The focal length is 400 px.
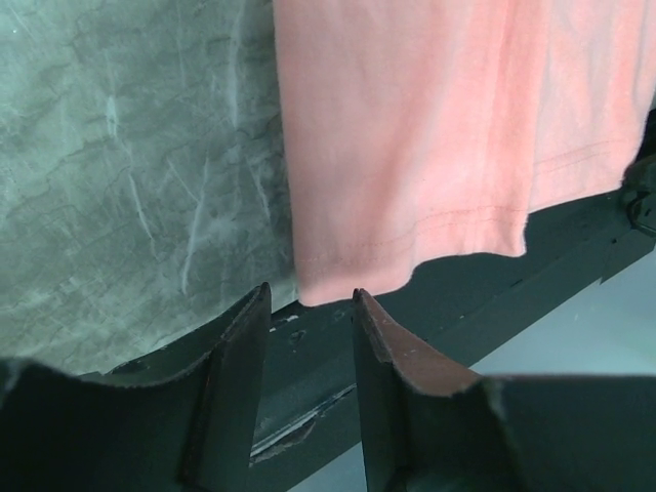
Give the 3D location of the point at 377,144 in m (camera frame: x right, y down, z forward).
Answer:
(0.021, -0.042, 0.161)

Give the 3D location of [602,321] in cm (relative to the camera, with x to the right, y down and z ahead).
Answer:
(24.1, 6.4, 34.7)

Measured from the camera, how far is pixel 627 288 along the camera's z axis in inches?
13.42

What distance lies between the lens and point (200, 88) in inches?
4.92

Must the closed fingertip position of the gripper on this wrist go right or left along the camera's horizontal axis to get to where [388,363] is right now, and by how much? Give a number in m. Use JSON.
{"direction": "right", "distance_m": 0.018}

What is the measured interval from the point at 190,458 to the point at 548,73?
0.209 metres

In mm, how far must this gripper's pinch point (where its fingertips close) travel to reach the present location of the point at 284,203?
38

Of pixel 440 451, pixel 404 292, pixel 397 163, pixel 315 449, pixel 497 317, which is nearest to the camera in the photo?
pixel 440 451

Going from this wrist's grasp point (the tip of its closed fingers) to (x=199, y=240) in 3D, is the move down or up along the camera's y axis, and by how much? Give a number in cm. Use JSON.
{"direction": "up", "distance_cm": 2.1}

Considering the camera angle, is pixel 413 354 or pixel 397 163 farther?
pixel 397 163

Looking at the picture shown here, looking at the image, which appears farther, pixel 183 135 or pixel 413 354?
pixel 183 135

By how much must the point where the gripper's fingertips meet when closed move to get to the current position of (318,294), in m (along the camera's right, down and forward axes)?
(0.002, 0.002, 0.023)

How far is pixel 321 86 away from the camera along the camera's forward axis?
141 mm

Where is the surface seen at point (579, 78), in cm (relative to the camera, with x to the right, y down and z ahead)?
(12.6, -8.5, 19.8)

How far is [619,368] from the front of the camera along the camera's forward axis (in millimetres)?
432

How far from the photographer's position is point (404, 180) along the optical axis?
16.8 cm

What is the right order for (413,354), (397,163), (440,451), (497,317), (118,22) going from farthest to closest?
(497,317)
(397,163)
(118,22)
(413,354)
(440,451)

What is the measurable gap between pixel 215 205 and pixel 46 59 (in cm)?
6.2

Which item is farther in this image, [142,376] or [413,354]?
[413,354]

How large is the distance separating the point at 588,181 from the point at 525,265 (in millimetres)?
60

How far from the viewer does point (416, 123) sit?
0.165 meters

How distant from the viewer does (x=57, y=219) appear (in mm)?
123

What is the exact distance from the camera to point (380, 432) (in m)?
0.071

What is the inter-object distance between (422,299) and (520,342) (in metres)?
0.124

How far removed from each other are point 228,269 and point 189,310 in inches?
0.88

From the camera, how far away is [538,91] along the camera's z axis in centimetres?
17.3

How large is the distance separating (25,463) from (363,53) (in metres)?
0.146
